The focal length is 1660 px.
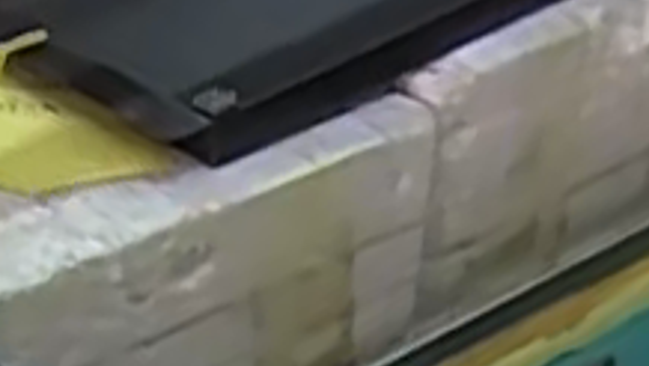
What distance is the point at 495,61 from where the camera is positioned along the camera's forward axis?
83.3 centimetres

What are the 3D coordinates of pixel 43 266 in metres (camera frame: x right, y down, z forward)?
(-0.113, 0.033, 0.664)

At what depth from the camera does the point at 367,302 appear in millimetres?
833

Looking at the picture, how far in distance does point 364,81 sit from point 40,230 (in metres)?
0.19

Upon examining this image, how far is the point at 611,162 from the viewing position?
3.122 ft

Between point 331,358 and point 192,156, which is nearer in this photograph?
point 192,156

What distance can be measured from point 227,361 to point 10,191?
132mm

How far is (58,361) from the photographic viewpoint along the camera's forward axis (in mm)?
690

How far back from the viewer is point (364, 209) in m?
0.79

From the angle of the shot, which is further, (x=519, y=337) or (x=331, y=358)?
(x=331, y=358)

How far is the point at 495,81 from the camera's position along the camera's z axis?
0.83 m

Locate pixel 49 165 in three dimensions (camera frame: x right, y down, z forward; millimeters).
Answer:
(-121, -8, 726)

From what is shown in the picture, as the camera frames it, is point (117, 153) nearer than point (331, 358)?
Yes

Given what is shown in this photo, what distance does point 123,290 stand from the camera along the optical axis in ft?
2.29

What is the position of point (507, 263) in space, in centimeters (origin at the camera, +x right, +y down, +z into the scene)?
(10.1, 4.5, 92.4)

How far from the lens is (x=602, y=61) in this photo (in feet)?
2.95

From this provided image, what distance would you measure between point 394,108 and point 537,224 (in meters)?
0.16

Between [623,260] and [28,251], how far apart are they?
0.28 meters

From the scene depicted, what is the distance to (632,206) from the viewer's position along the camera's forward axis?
999 mm

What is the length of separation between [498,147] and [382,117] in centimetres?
8.9
